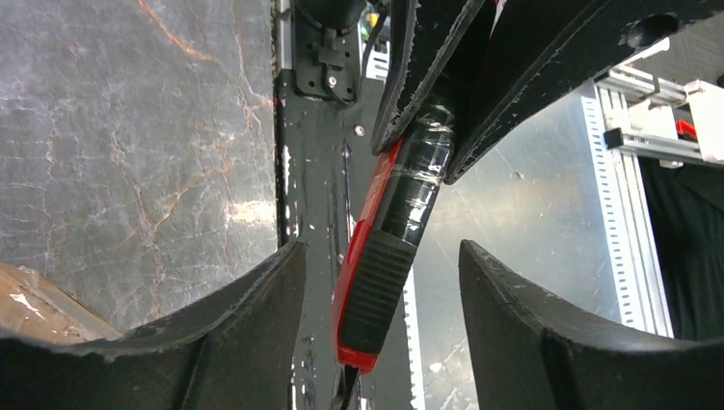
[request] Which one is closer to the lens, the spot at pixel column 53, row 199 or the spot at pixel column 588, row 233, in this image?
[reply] the spot at pixel column 53, row 199
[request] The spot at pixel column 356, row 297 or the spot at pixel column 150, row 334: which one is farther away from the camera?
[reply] the spot at pixel column 356, row 297
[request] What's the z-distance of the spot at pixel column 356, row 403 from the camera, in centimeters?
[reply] around 36.7 cm
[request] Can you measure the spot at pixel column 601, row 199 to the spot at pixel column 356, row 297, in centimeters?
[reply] around 58.5 cm
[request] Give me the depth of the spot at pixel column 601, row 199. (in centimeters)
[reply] around 58.9 cm
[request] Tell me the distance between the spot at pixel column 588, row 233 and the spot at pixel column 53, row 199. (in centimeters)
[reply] around 59.0 cm
